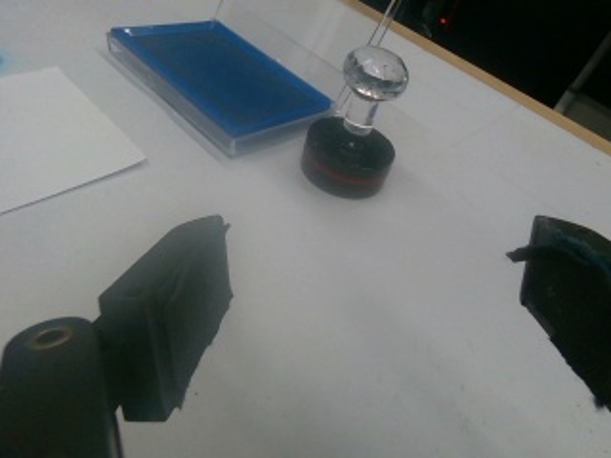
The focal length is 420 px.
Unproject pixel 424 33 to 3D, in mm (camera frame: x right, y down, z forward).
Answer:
(549, -900, 1858)

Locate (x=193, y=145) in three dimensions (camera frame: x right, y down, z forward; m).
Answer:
(-0.063, -0.048, 0.244)

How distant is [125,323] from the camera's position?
0.217ft

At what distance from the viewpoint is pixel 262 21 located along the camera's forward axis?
0.400 metres

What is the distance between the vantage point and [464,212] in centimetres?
25.3

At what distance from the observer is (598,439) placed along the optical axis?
163 millimetres

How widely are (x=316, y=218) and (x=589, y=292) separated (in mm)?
158

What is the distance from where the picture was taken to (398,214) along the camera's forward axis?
0.238m

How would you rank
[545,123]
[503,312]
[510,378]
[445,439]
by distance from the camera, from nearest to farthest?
1. [445,439]
2. [510,378]
3. [503,312]
4. [545,123]

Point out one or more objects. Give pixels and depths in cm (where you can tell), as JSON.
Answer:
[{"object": "white card", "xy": [4, 144], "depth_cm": 21.4}, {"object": "clear knob handle", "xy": [375, 75]}]

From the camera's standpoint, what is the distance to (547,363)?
18.5 cm

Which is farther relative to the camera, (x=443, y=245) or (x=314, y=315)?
(x=443, y=245)

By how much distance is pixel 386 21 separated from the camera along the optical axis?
263 mm

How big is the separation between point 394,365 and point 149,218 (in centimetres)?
12.8

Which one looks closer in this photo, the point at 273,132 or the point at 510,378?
the point at 510,378

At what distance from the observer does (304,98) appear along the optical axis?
281 mm

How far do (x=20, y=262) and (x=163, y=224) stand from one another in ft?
0.181

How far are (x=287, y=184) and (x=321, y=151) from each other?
0.027 m
